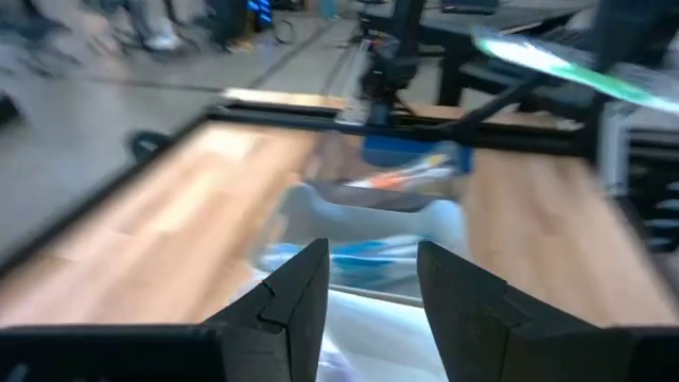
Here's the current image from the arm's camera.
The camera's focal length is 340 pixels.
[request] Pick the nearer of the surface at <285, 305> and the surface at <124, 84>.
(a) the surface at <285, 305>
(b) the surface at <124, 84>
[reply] a
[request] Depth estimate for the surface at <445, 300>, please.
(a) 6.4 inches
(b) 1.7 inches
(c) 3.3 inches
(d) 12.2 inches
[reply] c
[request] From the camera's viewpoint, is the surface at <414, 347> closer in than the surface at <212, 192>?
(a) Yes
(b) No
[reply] a
